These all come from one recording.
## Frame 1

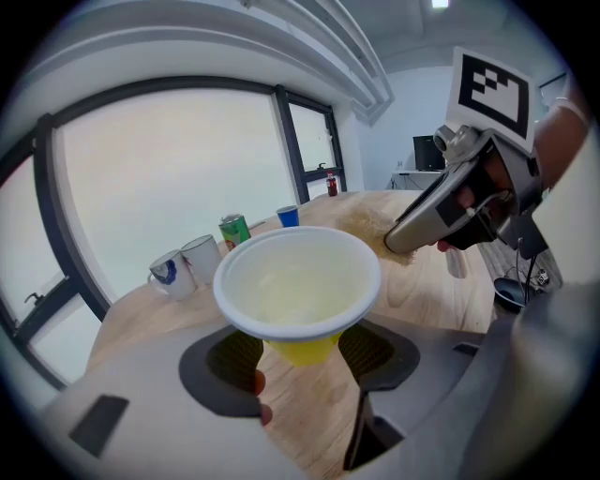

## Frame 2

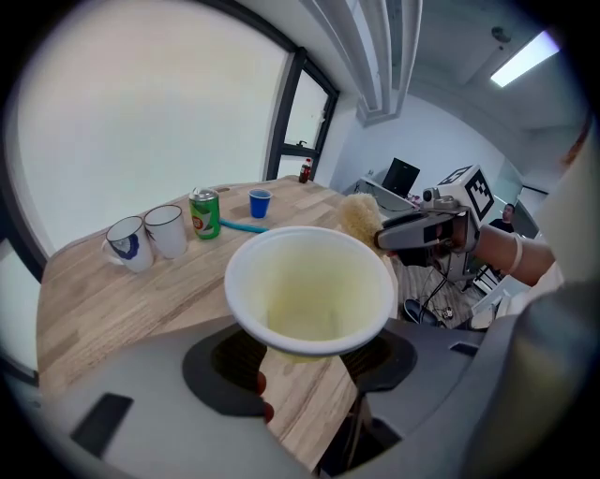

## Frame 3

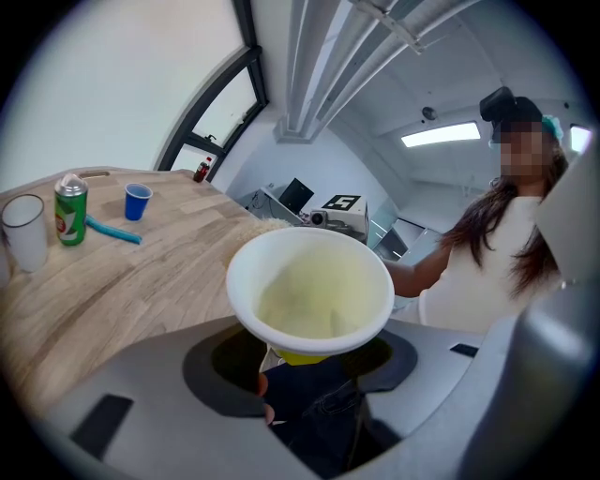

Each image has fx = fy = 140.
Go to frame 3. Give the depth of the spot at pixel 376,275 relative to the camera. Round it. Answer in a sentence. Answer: The spot at pixel 376,275 sits about 0.06 meters away.
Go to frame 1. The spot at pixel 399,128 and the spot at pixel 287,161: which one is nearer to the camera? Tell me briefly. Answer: The spot at pixel 287,161, I think.
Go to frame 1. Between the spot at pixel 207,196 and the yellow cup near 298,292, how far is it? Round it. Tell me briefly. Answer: Close to 0.93 meters.
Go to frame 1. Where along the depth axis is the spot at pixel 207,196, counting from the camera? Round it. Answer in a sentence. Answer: I'd estimate 0.76 meters.
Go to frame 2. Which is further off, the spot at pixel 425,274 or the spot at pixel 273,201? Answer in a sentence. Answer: The spot at pixel 425,274 lies farther out.
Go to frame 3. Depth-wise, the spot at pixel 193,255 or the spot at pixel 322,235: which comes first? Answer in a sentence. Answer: It looks like the spot at pixel 322,235 is nearer.
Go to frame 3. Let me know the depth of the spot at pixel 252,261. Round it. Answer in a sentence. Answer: The spot at pixel 252,261 sits about 0.07 meters away.
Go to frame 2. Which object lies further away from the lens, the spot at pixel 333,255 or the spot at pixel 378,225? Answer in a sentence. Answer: It's the spot at pixel 378,225.
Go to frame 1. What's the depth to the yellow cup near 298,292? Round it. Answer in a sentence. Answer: That's 0.09 meters.
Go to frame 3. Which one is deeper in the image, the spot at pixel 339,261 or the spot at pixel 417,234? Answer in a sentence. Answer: It would be the spot at pixel 417,234.
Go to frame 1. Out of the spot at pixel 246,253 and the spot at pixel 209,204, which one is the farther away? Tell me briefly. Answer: the spot at pixel 209,204
